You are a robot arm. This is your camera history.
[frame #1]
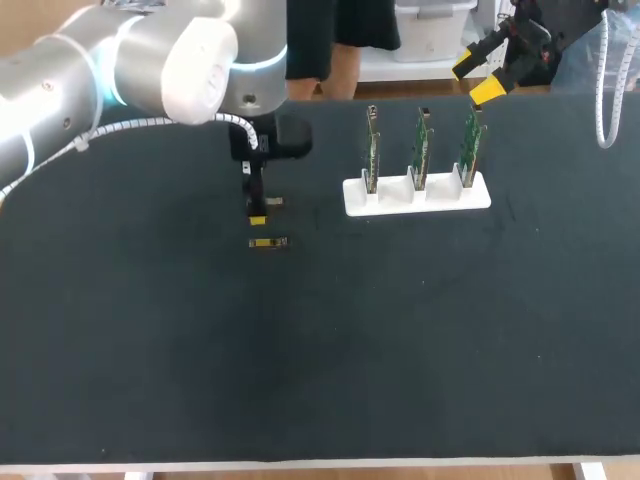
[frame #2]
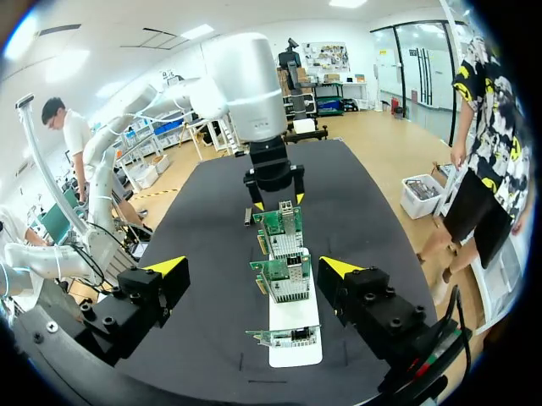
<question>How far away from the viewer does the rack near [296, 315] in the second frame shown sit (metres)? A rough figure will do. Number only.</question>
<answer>0.24</answer>
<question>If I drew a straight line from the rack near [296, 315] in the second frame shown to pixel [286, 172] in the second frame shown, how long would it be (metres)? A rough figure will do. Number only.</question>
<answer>0.25</answer>
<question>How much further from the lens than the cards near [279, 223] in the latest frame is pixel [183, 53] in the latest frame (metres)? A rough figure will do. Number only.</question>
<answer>2.38</answer>
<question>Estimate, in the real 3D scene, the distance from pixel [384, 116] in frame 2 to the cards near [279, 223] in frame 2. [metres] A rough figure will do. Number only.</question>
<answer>3.99</answer>
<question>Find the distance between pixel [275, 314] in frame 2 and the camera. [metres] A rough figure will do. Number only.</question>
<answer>0.25</answer>
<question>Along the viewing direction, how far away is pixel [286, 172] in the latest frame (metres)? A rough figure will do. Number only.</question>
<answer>0.32</answer>
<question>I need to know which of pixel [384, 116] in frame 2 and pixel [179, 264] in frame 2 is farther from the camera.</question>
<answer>pixel [384, 116] in frame 2</answer>
